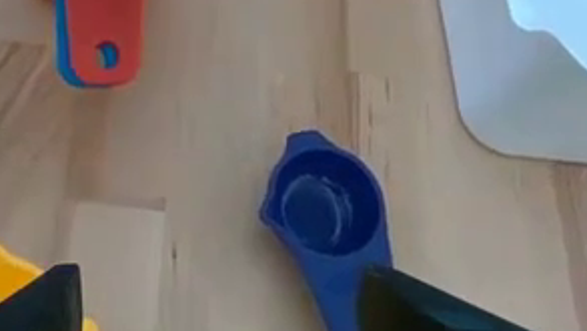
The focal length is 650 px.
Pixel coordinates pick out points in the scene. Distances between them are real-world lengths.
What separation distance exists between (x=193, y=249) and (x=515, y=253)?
0.544 feet

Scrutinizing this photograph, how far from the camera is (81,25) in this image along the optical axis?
0.823ft

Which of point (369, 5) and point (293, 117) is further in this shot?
point (369, 5)

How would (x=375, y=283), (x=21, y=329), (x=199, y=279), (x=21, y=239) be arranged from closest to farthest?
1. (x=21, y=329)
2. (x=375, y=283)
3. (x=21, y=239)
4. (x=199, y=279)

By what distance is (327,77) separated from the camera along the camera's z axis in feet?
1.170

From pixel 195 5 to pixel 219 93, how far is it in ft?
0.181

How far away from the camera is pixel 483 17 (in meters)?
0.355

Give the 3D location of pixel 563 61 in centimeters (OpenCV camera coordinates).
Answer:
(11.2, -4.4, 30.1)

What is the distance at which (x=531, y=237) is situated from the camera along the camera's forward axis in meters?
0.358

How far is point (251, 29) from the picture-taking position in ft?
1.159

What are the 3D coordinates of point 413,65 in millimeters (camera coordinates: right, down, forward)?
(64, -56, 380)

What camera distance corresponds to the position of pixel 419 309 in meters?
0.090

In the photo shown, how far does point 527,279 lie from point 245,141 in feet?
0.510

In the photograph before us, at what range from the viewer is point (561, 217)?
1.212 feet

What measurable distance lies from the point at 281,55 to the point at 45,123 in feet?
0.431

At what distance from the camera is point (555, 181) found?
378 millimetres

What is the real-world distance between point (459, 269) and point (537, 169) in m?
0.081

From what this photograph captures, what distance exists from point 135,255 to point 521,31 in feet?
0.671

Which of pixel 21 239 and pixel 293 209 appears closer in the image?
pixel 21 239

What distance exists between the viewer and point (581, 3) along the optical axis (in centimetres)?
44.4

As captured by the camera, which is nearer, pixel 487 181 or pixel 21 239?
pixel 21 239

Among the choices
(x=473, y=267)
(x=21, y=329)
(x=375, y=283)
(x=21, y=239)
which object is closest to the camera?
(x=21, y=329)

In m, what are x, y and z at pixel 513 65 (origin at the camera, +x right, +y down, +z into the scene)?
(0.100, -0.047, 0.328)
